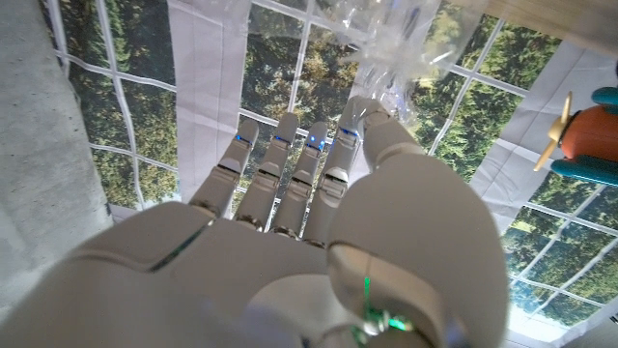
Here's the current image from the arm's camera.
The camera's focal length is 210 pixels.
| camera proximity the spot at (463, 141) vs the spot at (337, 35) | the spot at (337, 35) |
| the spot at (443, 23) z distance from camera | 38.3 cm |
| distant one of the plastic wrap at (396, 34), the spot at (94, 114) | the spot at (94, 114) |
